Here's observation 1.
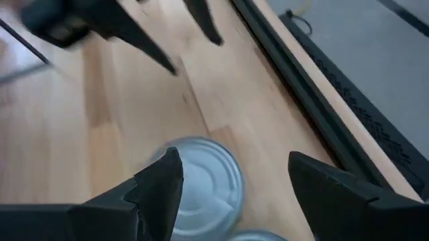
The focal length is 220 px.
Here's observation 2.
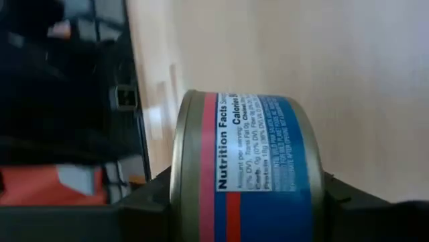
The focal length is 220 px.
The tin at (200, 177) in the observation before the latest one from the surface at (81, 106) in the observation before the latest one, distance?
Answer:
Just about 190 millimetres.
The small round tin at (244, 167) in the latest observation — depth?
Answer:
Looks like 64 millimetres.
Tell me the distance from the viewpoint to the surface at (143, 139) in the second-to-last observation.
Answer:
It's roughly 233 millimetres from the lens.
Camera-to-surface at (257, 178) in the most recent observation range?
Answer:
It's roughly 63 millimetres from the lens.
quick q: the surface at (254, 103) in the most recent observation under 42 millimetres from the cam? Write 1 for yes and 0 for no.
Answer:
0
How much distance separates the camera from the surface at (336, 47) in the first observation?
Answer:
1347 millimetres from the camera.
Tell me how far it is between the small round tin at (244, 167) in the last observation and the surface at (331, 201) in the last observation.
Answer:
roughly 26 millimetres
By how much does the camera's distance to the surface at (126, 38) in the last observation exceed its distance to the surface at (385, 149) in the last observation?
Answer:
Roughly 240 millimetres.
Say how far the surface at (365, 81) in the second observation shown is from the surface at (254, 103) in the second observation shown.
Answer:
I get 220 millimetres.
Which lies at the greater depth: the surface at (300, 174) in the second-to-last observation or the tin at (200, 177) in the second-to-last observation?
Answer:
The tin at (200, 177) in the second-to-last observation lies farther out.
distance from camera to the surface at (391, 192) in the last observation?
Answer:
Its depth is about 236 millimetres.
